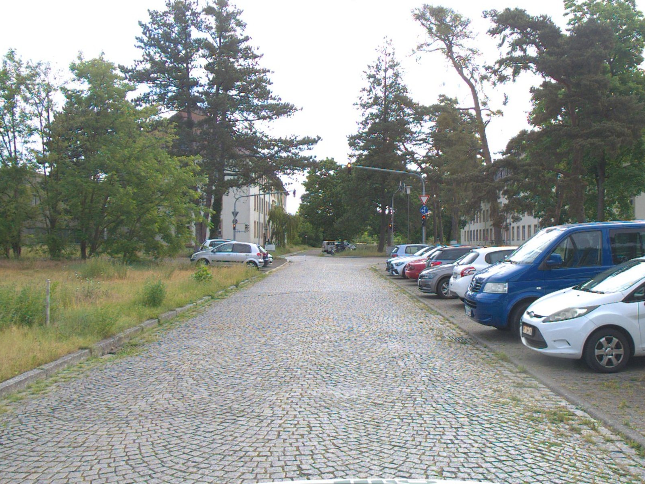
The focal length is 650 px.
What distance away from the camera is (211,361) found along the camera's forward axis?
8693 millimetres

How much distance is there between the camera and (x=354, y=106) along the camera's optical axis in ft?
259

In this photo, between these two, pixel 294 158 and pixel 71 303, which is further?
pixel 294 158

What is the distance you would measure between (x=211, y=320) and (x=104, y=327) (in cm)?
314

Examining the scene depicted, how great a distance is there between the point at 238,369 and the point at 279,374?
59 centimetres

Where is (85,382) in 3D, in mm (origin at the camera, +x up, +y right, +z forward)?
(-1575, -2791, 7814)

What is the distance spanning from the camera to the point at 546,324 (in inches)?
340

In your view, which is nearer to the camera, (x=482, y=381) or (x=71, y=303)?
(x=482, y=381)

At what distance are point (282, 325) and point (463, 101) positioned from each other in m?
44.3

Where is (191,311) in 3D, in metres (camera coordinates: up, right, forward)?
(-1.57, -3.08, 15.49)

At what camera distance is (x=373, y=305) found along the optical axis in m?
16.4

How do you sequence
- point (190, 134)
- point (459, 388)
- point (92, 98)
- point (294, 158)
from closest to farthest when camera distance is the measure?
point (459, 388) → point (92, 98) → point (190, 134) → point (294, 158)

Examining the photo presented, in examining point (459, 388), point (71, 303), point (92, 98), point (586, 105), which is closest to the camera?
point (459, 388)

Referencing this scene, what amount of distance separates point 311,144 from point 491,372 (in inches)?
1861

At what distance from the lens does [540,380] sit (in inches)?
312

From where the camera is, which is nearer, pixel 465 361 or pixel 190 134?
pixel 465 361

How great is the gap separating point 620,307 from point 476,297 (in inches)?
124

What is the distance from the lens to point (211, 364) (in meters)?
8.43

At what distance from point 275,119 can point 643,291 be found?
50.3 metres

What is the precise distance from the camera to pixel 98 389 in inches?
290

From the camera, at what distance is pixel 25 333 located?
32.9 ft

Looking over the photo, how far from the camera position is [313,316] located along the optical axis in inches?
540

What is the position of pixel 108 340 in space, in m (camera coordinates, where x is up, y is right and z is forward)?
(-1.48, -3.37, 10.42)
